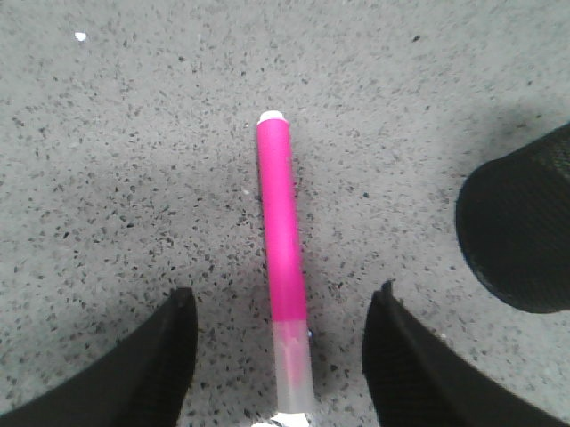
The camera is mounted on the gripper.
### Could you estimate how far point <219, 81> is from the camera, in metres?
The depth is 0.221 metres.

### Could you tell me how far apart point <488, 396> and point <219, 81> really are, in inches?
7.4 inches

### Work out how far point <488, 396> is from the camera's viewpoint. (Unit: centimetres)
Its depth is about 7.0 centimetres.

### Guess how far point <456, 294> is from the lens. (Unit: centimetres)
It's 21.5 centimetres away.

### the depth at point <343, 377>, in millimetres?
It's roughly 194 millimetres from the lens.

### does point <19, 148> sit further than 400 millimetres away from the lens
no

